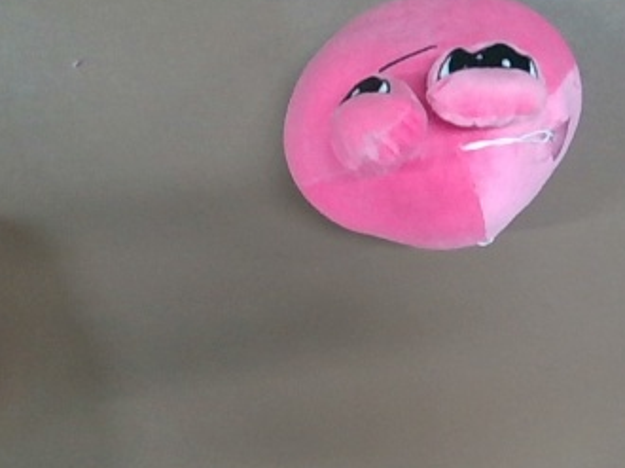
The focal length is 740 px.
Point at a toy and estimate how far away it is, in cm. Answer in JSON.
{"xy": [428, 143], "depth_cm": 37.6}
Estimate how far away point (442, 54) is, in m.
0.37
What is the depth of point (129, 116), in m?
0.53
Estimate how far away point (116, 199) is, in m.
0.55
